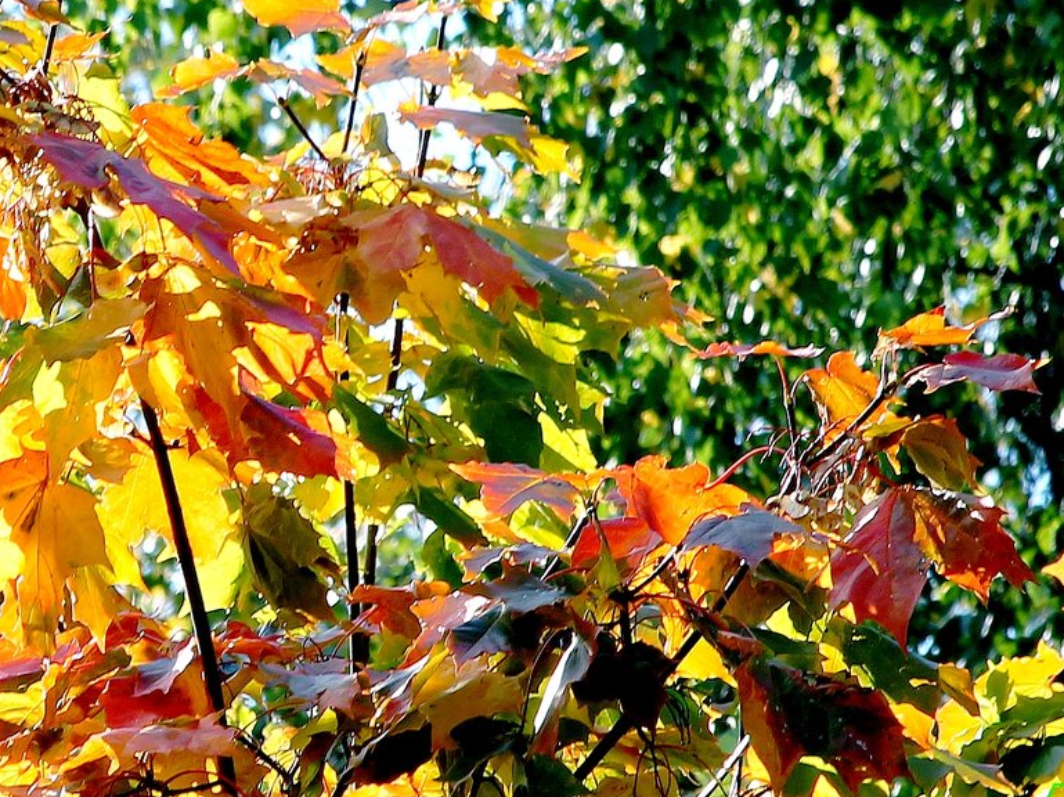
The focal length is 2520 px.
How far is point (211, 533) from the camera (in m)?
1.85
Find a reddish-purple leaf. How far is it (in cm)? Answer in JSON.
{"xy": [139, 190], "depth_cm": 157.5}
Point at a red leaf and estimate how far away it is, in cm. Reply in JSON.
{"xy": [818, 724], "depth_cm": 157.3}
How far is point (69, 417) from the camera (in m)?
1.60
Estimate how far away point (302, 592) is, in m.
1.82
